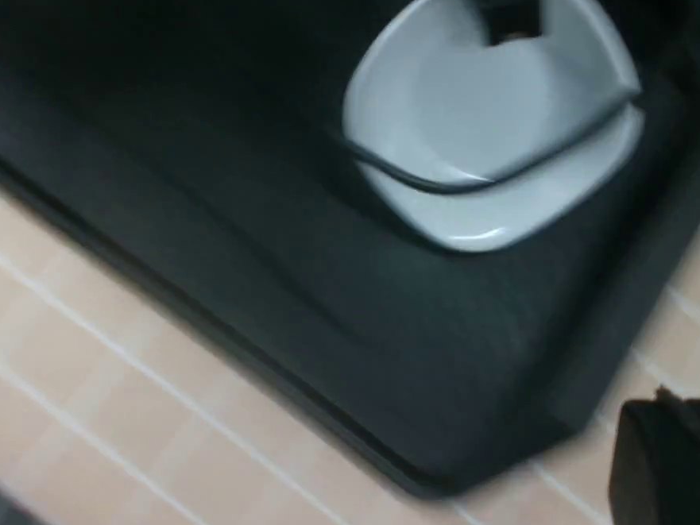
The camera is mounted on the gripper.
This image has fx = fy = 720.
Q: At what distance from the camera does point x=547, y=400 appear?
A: It's roughly 34.1 centimeters from the lens.
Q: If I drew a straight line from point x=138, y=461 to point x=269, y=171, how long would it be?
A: Roughly 15.5 centimeters in a straight line.
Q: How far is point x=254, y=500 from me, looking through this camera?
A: Roughly 35.0 centimeters.
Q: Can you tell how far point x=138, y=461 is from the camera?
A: About 35.0 centimeters.
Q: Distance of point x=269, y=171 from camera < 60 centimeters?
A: Yes.
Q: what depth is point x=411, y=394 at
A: Estimated at 36.2 centimeters.
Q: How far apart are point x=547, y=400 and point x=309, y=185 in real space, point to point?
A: Best guess: 16.1 centimeters.
